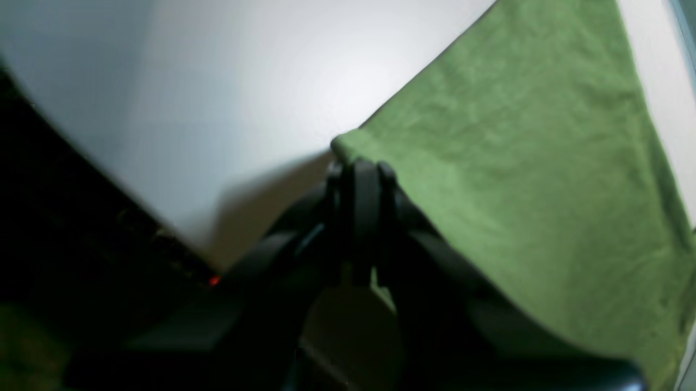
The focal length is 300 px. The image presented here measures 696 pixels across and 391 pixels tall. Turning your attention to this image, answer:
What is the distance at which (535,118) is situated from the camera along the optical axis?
243mm

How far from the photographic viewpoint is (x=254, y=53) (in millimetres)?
150

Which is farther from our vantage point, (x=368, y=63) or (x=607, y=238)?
(x=607, y=238)

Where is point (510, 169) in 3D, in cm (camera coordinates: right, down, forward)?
(12.1, -2.2, 22.8)

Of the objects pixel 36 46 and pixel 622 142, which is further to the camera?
pixel 622 142

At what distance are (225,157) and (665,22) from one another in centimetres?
56.1

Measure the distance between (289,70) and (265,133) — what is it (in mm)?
37

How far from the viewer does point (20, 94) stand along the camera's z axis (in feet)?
0.366

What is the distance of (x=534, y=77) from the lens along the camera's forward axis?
0.799ft

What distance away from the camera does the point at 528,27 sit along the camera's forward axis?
0.800ft

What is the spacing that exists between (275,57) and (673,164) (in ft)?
1.604

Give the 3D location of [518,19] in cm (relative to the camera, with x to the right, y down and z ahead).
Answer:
(13.5, -14.7, 23.9)

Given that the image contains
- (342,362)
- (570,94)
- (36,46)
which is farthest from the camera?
(570,94)

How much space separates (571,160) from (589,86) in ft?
0.257

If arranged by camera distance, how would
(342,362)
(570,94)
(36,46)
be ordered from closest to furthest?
(36,46)
(342,362)
(570,94)

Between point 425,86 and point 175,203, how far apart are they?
0.162 m

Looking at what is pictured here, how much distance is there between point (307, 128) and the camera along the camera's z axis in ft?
0.533

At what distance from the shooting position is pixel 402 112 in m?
0.187

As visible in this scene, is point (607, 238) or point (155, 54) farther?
point (607, 238)

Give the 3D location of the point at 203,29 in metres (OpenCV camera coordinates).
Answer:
(-0.072, -0.081, 0.140)

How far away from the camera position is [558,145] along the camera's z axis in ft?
0.839

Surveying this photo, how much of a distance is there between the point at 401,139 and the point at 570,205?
0.180 m

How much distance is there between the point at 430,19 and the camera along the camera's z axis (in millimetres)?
202
